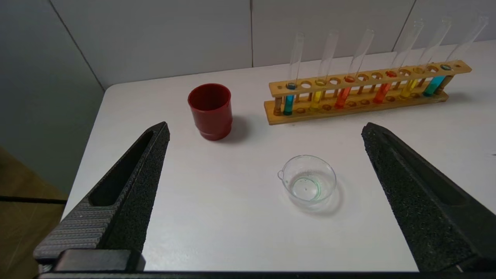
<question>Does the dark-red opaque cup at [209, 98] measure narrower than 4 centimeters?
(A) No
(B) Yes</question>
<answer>A</answer>
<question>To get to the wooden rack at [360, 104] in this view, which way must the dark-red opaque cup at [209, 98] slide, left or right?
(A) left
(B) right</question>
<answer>B</answer>
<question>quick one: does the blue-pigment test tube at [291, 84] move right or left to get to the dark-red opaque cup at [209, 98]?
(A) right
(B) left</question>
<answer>B</answer>
